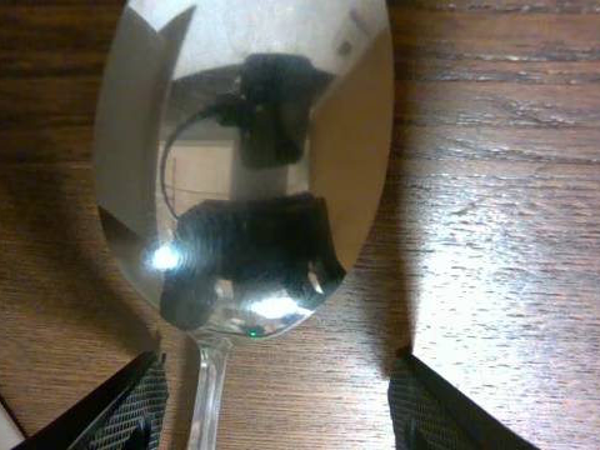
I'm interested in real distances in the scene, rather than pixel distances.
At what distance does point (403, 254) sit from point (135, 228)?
0.05m

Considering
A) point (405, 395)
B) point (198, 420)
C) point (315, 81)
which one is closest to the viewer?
point (315, 81)

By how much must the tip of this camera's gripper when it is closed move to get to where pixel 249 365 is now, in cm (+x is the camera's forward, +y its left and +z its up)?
(0.4, 0.6, 0.0)

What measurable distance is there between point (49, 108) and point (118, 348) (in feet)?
0.20

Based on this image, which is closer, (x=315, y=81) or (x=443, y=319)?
(x=315, y=81)

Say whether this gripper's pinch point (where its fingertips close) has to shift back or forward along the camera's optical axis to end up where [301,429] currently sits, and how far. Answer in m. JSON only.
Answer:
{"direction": "forward", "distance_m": 0.020}

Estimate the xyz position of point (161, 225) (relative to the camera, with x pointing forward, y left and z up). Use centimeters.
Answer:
(6.4, 2.2, 0.0)

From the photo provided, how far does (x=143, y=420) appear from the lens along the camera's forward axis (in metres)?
0.08

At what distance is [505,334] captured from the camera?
91 millimetres

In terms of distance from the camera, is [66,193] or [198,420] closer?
[66,193]

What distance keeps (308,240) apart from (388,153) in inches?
0.72

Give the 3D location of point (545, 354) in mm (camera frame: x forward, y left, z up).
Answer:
(95, -55, -29)

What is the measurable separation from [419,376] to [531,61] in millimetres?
57

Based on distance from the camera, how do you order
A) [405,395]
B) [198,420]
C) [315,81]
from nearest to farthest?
[315,81], [405,395], [198,420]

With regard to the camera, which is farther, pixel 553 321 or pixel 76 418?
pixel 553 321

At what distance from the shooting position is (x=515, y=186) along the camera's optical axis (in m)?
0.07

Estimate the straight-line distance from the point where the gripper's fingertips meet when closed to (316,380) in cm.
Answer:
1.3

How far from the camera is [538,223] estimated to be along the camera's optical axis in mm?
74

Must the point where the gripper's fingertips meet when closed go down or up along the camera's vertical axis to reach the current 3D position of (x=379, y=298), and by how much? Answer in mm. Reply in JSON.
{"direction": "up", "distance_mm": 19}

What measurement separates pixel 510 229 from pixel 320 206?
1.44 inches

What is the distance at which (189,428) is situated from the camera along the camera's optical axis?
0.12 m

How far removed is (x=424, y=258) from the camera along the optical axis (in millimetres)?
79

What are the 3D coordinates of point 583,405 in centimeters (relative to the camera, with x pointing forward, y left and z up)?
(10.5, -7.0, -4.5)

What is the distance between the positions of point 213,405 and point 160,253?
0.06 metres

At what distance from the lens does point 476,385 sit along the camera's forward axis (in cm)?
10.1

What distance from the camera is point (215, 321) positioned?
0.230 feet

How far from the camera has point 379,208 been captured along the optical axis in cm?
7.3
